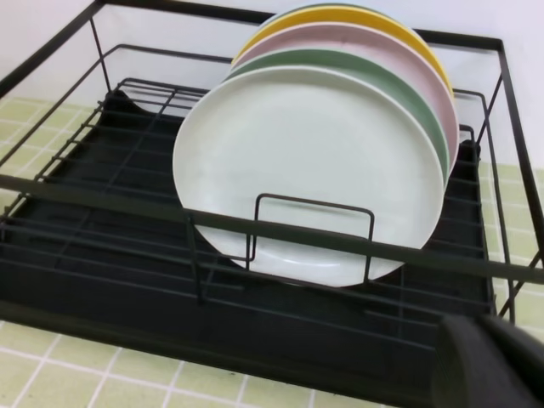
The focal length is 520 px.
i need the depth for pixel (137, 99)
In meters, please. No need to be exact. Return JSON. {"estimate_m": 0.60}
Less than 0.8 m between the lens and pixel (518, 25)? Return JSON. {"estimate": true}
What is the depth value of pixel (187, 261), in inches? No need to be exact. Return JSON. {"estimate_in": 16}
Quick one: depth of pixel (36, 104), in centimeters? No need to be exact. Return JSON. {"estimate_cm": 64}
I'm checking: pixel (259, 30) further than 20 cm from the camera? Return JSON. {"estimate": true}
